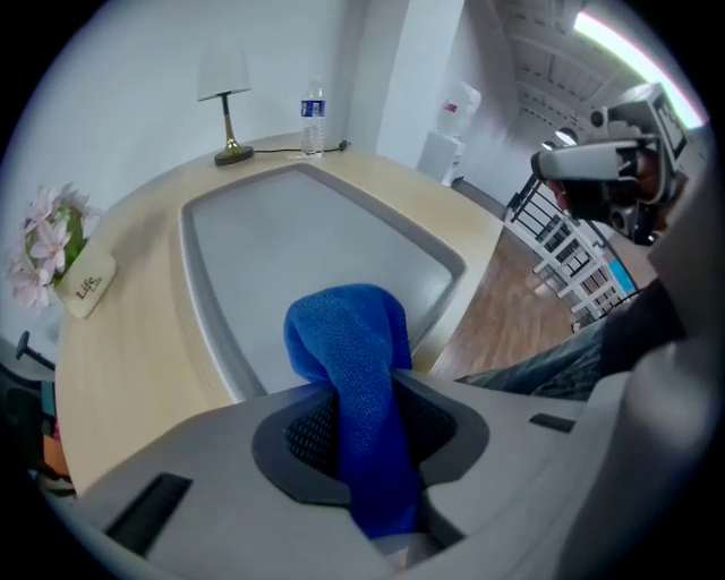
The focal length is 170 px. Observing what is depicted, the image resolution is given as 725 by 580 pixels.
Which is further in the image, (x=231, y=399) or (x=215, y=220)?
(x=215, y=220)

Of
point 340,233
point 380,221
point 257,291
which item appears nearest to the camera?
point 257,291

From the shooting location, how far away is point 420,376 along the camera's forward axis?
8.9cm

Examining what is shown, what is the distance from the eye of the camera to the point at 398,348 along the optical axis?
11.3 cm

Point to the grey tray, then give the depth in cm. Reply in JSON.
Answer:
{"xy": [306, 221], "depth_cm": 21.8}

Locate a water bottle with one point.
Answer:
[313, 116]

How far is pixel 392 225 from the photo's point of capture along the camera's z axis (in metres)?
0.24

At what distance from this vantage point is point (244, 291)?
0.481 ft

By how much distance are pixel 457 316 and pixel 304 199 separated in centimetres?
27.6

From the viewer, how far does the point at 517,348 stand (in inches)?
41.59

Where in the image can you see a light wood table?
(136, 340)

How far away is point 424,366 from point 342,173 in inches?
16.75

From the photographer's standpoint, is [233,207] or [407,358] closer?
[407,358]

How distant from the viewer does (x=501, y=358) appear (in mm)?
993

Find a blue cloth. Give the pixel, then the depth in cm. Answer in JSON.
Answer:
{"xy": [346, 340], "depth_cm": 9.6}

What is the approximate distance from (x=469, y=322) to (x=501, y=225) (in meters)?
0.97

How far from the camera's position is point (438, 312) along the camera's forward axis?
0.16 m

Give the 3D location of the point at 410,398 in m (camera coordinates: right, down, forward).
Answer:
(0.025, 0.057, 0.077)

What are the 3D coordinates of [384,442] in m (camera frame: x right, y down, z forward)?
(0.012, 0.082, 0.071)

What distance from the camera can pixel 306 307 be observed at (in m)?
0.11

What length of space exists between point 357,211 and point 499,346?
1423mm

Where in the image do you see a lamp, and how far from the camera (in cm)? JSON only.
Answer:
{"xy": [232, 150], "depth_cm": 35.9}
